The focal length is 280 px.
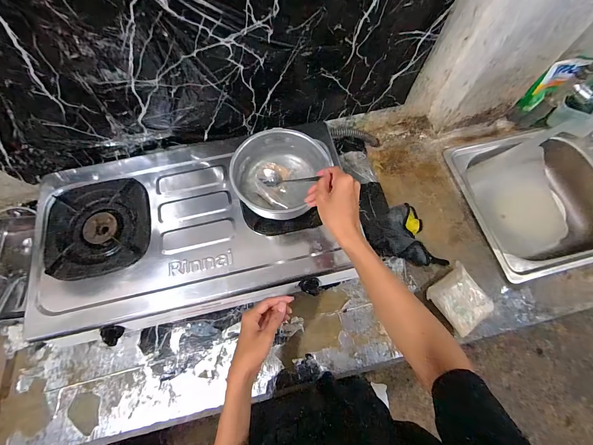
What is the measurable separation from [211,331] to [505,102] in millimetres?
937

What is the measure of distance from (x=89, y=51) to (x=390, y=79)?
1.985ft

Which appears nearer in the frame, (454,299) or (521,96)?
(454,299)

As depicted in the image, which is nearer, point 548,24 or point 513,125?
point 548,24

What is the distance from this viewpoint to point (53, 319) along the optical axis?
554 millimetres

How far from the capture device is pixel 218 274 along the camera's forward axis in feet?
1.888

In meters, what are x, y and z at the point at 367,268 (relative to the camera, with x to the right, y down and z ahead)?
(0.105, 0.067, 0.410)

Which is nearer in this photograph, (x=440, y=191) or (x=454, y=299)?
(x=454, y=299)

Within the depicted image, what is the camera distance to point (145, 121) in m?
0.612

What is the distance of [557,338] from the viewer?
1.284 metres

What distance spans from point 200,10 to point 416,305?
55.4 centimetres

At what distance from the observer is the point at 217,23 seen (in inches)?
18.35

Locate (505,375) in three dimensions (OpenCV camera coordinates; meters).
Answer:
(0.926, 0.679, 1.235)

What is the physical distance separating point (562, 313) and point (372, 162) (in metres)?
0.567

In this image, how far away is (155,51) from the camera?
1.602 feet

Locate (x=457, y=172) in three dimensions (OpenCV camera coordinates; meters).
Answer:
(0.445, -0.138, 0.771)

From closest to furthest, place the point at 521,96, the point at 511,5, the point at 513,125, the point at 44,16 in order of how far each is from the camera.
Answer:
the point at 44,16
the point at 511,5
the point at 521,96
the point at 513,125

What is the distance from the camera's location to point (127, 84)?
52.9 cm

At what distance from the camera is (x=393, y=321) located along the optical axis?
0.398m

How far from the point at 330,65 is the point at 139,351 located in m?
0.753

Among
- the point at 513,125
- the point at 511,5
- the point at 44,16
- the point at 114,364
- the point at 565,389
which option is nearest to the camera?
the point at 44,16

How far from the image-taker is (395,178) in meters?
0.788

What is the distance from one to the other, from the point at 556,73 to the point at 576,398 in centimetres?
130.6
